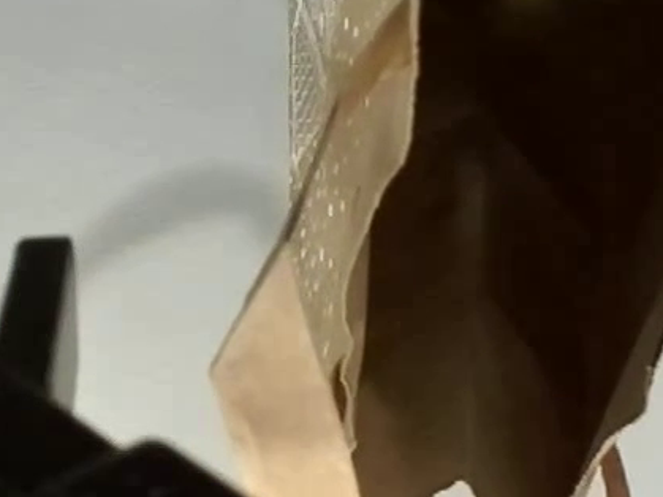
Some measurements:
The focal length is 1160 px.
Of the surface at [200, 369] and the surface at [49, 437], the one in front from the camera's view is the surface at [49, 437].
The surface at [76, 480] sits 9.4 cm from the camera.
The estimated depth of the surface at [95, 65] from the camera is 77.6 cm.
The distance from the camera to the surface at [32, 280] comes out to 13.8 cm.
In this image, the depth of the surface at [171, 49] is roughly 80.2 cm.
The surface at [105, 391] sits 63.7 cm from the camera.
